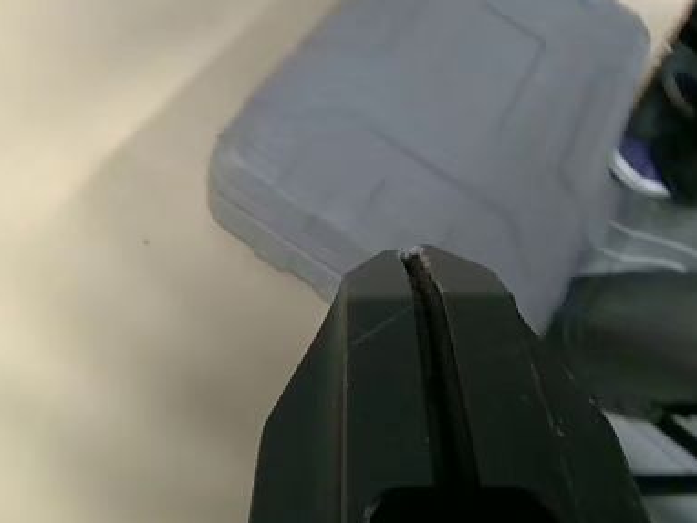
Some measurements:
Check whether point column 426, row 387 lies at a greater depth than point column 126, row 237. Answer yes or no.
No
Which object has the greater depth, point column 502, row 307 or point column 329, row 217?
Point column 329, row 217
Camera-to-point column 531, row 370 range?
Roughly 2.6 inches
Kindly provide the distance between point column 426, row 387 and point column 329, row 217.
Roughly 5.6 inches
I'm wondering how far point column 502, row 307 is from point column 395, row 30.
Roughly 7.5 inches
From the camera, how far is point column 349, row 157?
Roughly 8.3 inches
